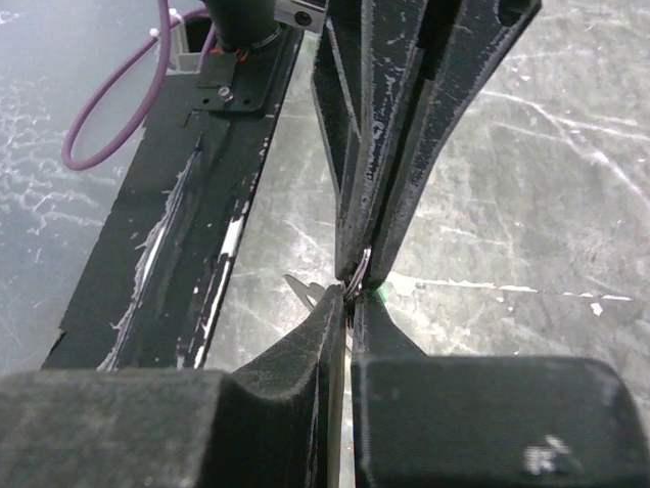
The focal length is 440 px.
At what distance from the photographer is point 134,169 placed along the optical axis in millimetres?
401

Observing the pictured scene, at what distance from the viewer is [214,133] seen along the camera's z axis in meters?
0.40

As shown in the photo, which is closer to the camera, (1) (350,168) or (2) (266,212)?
(1) (350,168)

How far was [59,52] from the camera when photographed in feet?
1.66

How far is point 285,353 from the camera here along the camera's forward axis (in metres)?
0.09

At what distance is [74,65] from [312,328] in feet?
1.66

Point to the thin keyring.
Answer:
(360, 270)

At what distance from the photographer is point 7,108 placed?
0.48m

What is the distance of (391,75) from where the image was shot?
10.5cm

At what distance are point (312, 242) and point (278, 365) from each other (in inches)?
9.94

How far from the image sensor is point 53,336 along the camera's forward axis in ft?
1.13

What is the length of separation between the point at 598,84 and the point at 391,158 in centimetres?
32.8

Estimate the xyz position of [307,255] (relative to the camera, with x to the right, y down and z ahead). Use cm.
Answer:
(-1.2, 0.8, 33.2)

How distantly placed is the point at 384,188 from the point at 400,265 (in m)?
0.20

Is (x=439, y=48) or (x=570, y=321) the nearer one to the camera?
(x=439, y=48)

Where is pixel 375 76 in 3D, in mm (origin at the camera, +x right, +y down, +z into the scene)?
(12, -40, 105)

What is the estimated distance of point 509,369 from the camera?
3.2 cm

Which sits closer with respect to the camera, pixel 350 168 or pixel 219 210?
pixel 350 168
